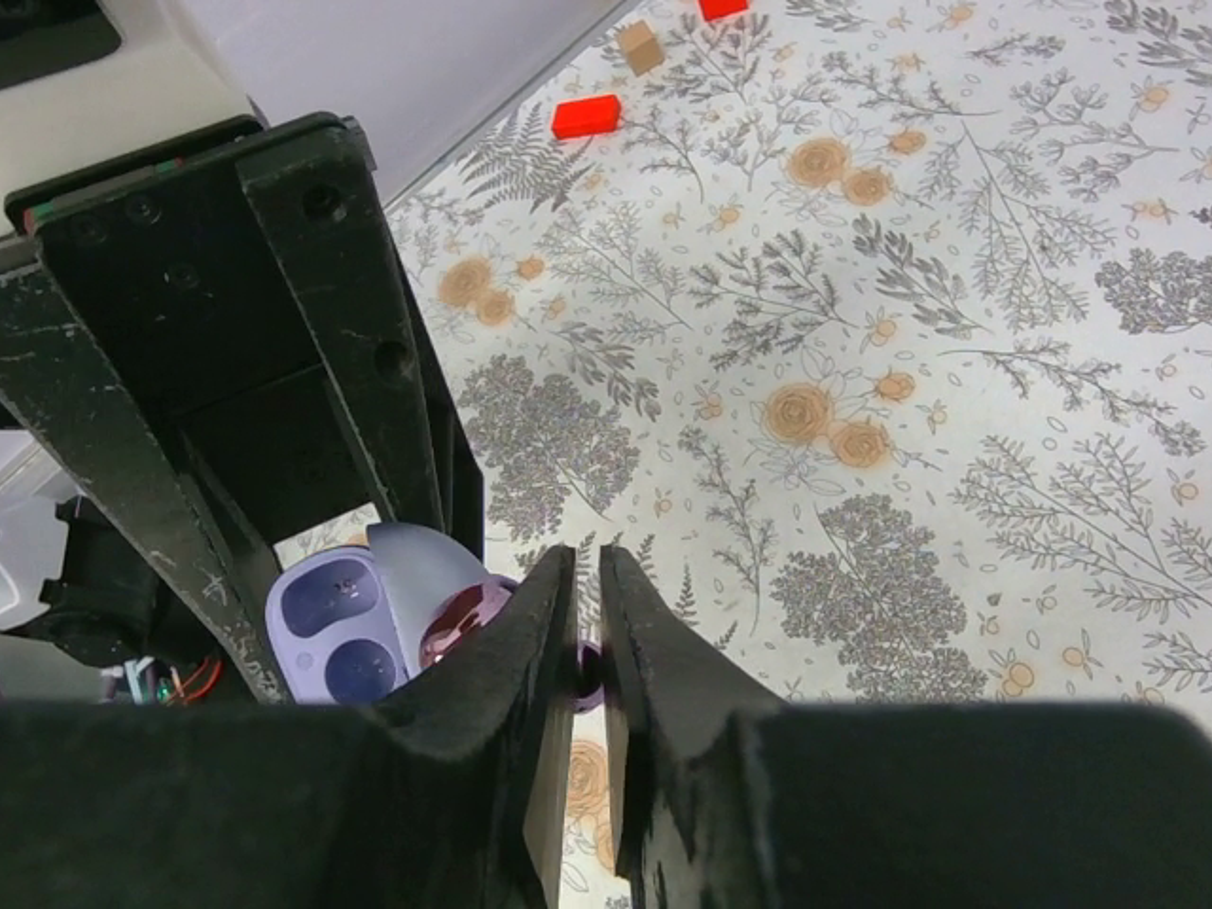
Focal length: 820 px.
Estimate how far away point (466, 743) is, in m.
0.063
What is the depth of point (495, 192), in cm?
64.5
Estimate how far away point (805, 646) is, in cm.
42.4
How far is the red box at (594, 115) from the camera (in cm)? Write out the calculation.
Actual size ≈ 5.2 cm
Endpoints: (554, 122), (619, 112)
Size in the image = √((619 - 554)² + (122 - 112)²) = 66 px
Depth = focal length · actual size / size in the image = 820 · 5.2 / 66 = 64.6 cm
